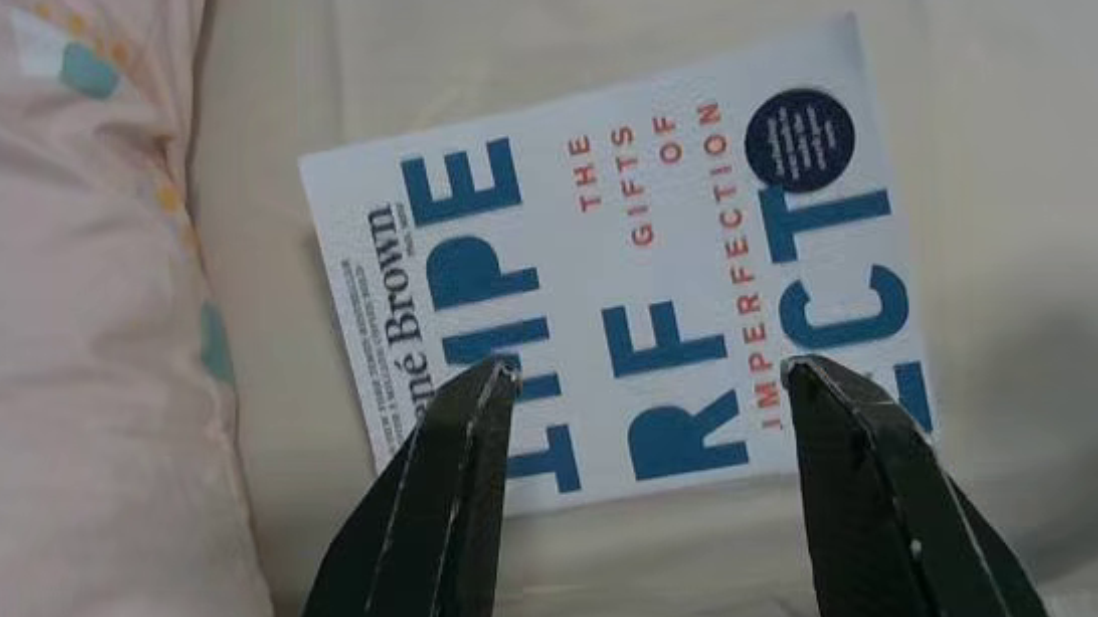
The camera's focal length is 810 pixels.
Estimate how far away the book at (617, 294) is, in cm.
29.1
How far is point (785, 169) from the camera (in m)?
0.279
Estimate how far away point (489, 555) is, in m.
0.091
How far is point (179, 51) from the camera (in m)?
0.371
